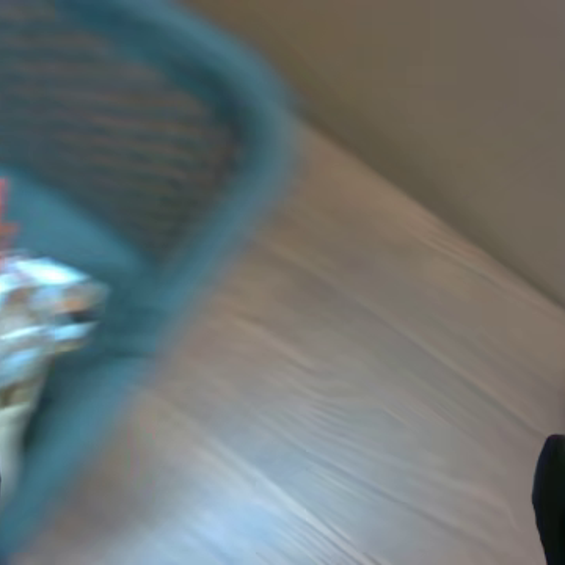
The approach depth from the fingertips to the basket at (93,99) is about 0.303 meters.
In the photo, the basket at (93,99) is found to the left of the gripper.
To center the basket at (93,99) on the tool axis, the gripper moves 0.114 meters left and 0.032 meters up.
